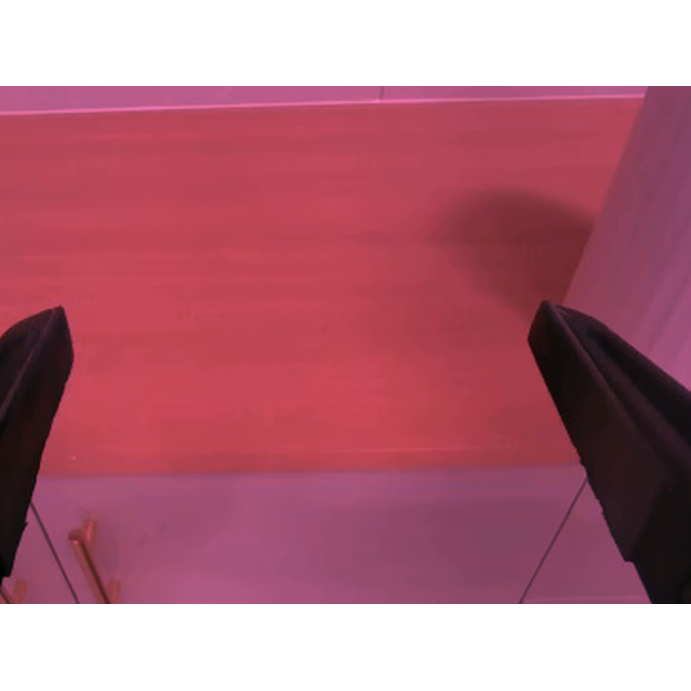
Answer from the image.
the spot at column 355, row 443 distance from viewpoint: 402 millimeters
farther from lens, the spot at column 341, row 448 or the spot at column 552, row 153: the spot at column 552, row 153
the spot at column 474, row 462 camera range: 409 millimeters
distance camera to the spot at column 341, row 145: 743 millimeters
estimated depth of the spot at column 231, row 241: 569 millimeters
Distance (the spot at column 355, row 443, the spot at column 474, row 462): 78 millimeters
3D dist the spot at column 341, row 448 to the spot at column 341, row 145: 458 millimeters
